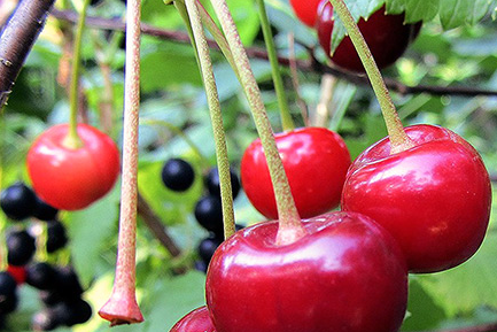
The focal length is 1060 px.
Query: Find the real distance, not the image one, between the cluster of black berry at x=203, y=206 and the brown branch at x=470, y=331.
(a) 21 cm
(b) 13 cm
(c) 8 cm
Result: c
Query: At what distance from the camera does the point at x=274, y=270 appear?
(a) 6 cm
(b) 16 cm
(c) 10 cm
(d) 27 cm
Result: b
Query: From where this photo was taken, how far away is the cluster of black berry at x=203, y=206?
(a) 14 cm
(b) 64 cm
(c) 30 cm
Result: c
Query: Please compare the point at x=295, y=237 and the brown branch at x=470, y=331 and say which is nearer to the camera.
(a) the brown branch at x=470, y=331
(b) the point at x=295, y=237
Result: b
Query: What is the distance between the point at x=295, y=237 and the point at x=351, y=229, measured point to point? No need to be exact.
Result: 1 cm.
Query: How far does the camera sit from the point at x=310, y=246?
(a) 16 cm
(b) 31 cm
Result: a
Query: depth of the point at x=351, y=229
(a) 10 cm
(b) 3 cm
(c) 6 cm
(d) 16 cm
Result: d
